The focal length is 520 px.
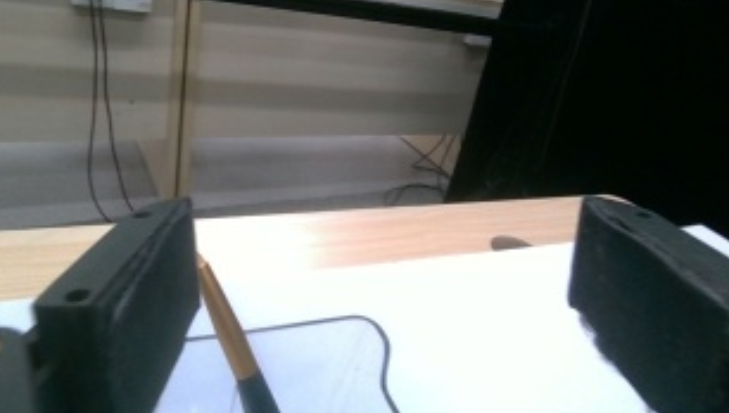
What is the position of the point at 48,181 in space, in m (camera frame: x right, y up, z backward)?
(-0.925, 0.073, -1.450)

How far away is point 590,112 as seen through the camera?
1.50m

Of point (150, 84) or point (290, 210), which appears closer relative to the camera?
point (150, 84)

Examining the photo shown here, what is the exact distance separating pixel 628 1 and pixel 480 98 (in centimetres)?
45.7

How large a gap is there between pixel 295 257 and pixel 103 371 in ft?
1.08

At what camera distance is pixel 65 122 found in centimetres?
122.9

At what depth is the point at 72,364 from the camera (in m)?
0.06

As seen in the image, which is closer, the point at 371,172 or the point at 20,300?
the point at 20,300

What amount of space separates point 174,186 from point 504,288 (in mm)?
1292

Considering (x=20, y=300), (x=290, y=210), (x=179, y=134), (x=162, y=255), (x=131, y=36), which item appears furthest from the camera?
(x=290, y=210)

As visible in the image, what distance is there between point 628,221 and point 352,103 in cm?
165.3

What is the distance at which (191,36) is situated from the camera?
1.30 meters

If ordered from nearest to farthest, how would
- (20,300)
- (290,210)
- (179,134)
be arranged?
(20,300) → (179,134) → (290,210)

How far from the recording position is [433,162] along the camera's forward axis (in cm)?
217.6

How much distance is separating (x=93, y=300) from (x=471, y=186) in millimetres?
1570

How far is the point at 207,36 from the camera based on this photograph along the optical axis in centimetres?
132.6

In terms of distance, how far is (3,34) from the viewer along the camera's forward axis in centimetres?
106.8

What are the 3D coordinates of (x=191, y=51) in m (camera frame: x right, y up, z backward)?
(-0.456, 0.409, -1.318)

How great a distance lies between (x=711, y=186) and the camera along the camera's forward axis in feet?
4.08

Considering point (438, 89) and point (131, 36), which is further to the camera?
point (438, 89)

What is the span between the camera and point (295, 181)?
1.82 meters

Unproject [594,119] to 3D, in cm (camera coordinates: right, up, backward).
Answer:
(65.1, 24.7, -149.1)

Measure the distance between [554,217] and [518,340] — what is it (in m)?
0.26
